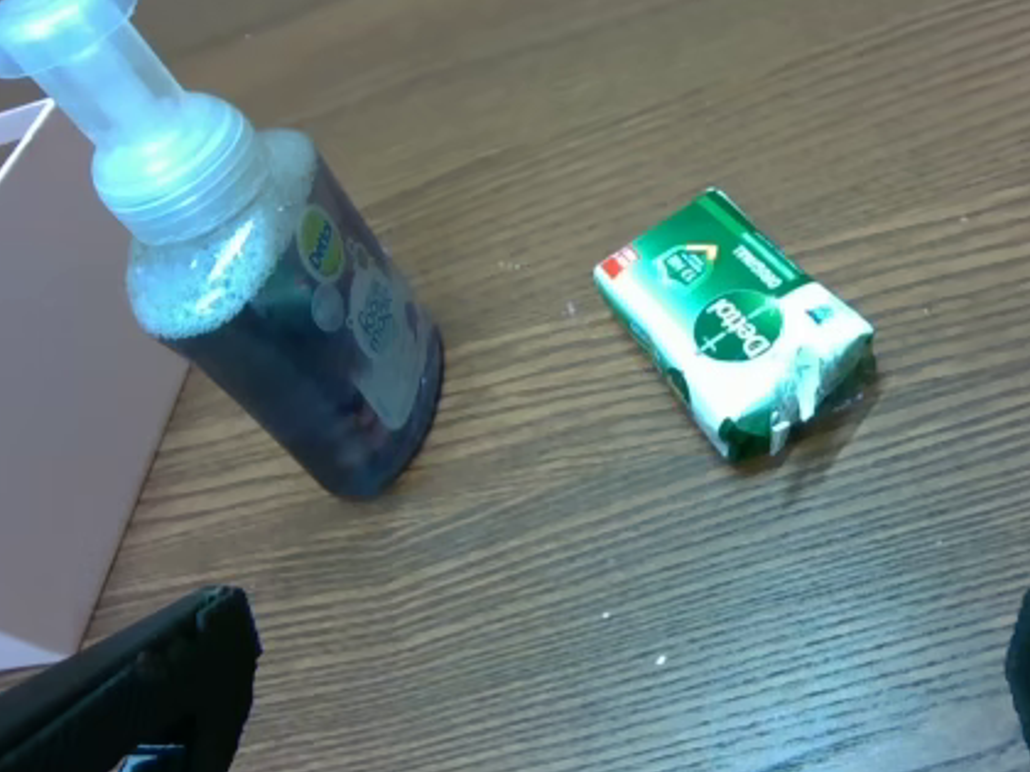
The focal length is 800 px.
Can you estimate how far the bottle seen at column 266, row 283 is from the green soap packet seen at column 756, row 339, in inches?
approx 5.5 in
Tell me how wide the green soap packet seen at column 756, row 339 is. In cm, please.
Somewhere near 5.4 cm.
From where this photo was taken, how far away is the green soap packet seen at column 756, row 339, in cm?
The green soap packet seen at column 756, row 339 sits about 23.8 cm away.
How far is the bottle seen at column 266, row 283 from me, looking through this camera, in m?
That's 0.216 m.
